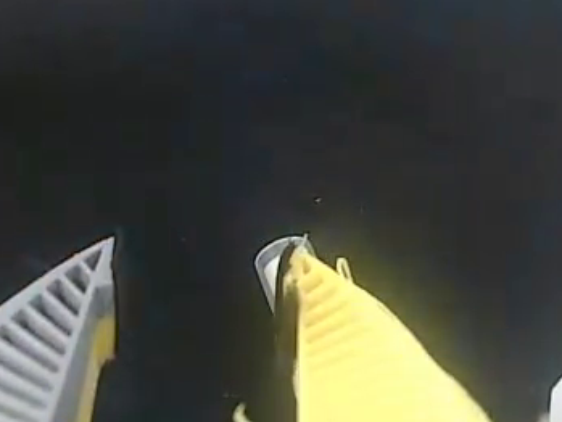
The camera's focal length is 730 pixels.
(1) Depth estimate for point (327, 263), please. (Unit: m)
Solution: 0.243 m
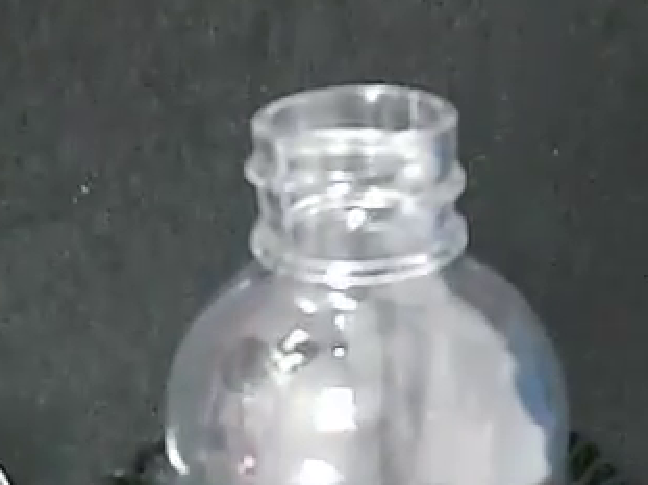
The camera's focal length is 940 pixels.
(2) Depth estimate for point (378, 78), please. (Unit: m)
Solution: 0.164 m
